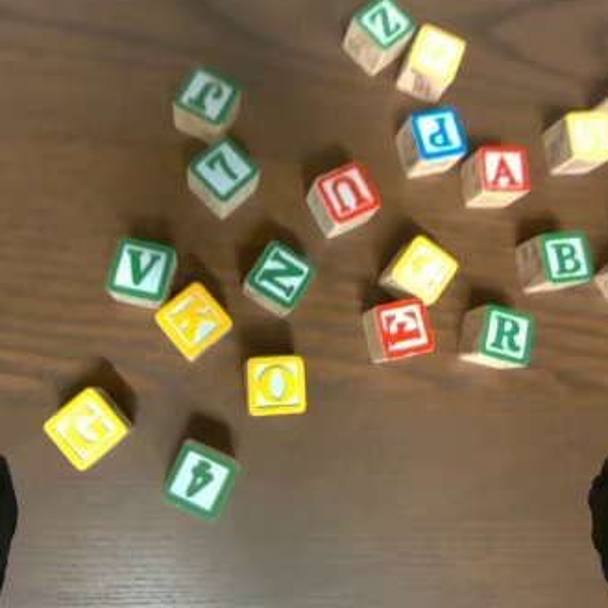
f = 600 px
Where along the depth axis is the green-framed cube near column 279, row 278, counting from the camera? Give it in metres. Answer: That's 0.327 metres.
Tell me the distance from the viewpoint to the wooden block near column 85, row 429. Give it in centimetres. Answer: I'd say 29.8 centimetres.
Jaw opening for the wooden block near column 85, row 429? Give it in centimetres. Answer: It measures about 3.3 centimetres.
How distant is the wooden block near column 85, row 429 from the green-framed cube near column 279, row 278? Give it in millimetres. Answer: ~125 millimetres
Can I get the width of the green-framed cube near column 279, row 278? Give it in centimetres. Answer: Close to 3.1 centimetres.
